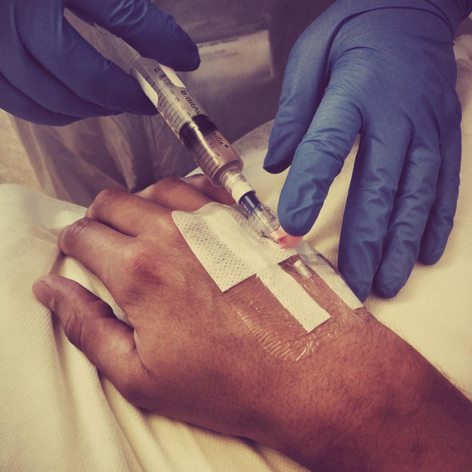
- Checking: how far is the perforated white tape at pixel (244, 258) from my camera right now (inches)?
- Approximately 9.4 inches
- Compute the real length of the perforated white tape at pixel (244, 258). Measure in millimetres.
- Approximately 85 millimetres
